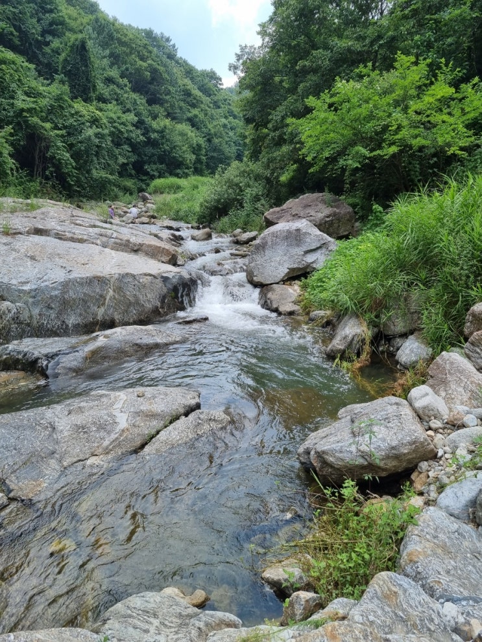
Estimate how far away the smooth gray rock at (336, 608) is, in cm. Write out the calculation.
Edge pixels: (309, 619), (357, 600)
Physical size ≈ 25.0 cm
Size in pixels = sqrt((357 - 309)^2 + (619 - 600)^2) = 52 px
Focal length ≈ 360 px
Distance from the camera = focal length * physical size / size in pixels = 360 * 25.0 / 52 = 173.1 cm
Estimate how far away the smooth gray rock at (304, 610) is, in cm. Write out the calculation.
Edge pixels: (281, 620), (323, 605)
Physical size ≈ 24.7 cm
Size in pixels = sqrt((323 - 281)^2 + (620 - 605)^2) = 45 px
Distance from the camera = focal length * physical size / size in pixels = 360 * 24.7 / 45 = 197.6 cm
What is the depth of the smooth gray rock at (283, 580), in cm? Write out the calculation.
Edge pixels: (262, 579), (301, 566)
Physical size ≈ 27.3 cm
Size in pixels = sqrt((301 - 262)^2 + (579 - 566)^2) = 41 px
Distance from the camera = focal length * physical size / size in pixels = 360 * 27.3 / 41 = 239.7 cm
